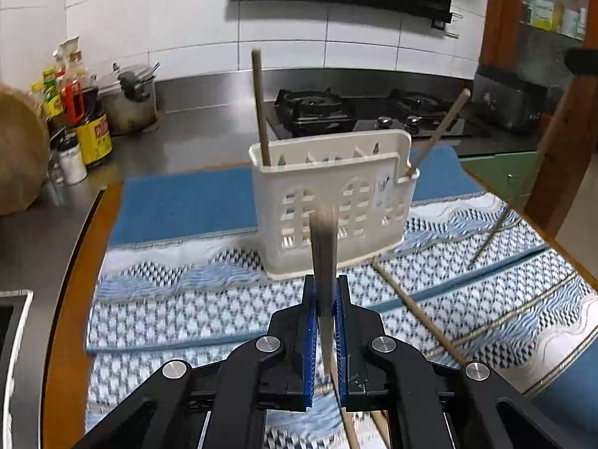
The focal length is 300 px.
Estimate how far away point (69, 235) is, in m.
0.387
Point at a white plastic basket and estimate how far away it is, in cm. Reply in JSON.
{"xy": [352, 172], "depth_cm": 29.8}
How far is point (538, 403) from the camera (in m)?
0.209
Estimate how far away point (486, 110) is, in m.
1.077
